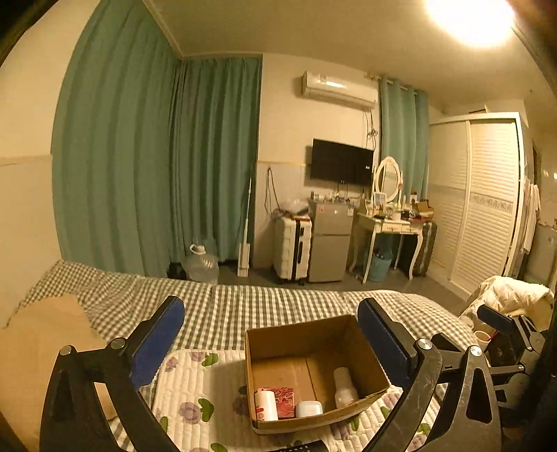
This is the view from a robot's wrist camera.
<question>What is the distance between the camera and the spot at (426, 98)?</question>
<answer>1.83 m.</answer>
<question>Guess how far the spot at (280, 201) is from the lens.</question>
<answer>2.21 m.</answer>
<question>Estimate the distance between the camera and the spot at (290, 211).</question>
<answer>1.97 m.</answer>
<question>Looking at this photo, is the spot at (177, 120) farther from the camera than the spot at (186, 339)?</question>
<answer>Yes.</answer>
